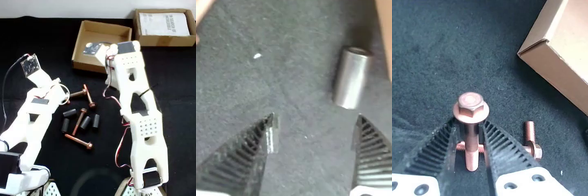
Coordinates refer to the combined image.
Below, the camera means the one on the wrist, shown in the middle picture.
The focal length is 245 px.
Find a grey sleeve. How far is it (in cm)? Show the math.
Pixel: (352, 78)
Edge pixels: (343, 107), (359, 47)
Size in the image = √((359 - 343)² + (107 - 47)²) = 62 px
Actual size ≈ 4.1 cm
Depth = focal length · actual size / size in the image = 245 · 4.1 / 62 = 16.2 cm
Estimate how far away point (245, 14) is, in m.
0.151
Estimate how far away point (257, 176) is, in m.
0.098
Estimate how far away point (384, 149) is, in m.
0.099
